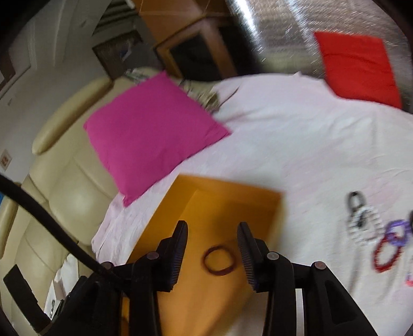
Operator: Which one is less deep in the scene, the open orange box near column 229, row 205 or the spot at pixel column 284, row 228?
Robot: The spot at pixel column 284, row 228.
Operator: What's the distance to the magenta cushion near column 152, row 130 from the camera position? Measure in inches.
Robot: 17.4 in.
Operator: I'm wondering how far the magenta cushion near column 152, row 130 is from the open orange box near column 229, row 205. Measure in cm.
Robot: 30.6 cm.
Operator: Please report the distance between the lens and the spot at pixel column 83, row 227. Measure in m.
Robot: 0.444 m.
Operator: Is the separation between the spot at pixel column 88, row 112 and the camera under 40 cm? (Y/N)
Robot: N.
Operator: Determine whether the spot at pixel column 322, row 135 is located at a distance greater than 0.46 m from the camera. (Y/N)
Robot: N.
